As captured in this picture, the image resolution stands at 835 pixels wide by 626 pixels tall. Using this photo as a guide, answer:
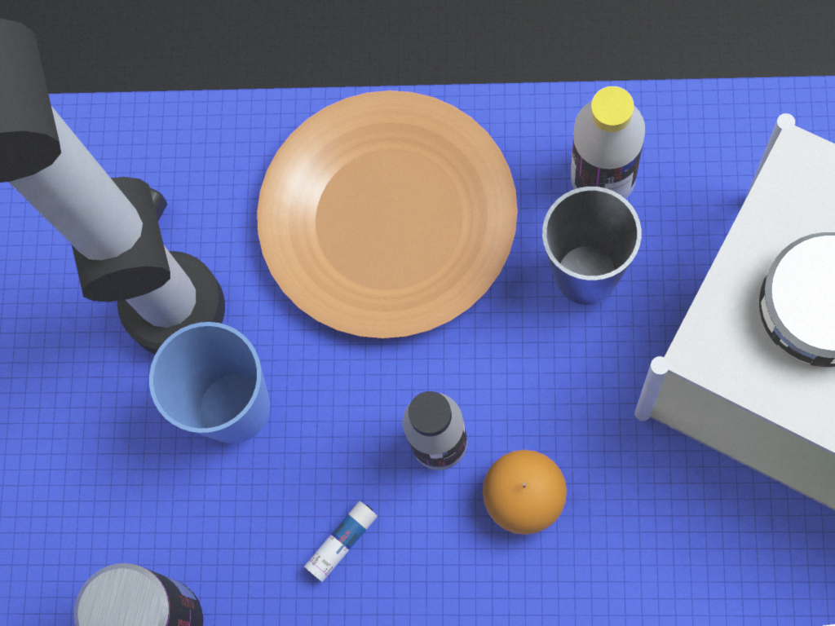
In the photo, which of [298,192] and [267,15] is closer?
[298,192]

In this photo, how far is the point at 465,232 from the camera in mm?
1199

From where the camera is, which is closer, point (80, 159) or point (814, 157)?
point (80, 159)

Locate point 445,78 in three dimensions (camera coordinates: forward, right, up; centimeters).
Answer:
(197.0, 3.7, 30.8)

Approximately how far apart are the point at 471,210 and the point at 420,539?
0.869 feet

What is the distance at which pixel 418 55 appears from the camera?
1.982 metres

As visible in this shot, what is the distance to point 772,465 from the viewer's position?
113.2cm

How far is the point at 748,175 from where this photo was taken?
3.939 ft

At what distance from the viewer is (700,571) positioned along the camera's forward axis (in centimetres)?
112.2

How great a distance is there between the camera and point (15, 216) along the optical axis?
4.060 ft

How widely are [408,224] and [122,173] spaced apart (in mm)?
243

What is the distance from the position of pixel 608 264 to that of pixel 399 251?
0.546 ft

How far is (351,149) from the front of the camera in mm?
1224

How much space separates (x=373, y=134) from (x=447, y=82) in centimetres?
76.5

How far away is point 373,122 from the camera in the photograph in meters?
1.222

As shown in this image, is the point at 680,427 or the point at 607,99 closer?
the point at 607,99

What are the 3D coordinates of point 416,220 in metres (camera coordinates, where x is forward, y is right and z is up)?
(1.207, -0.001, 0.075)
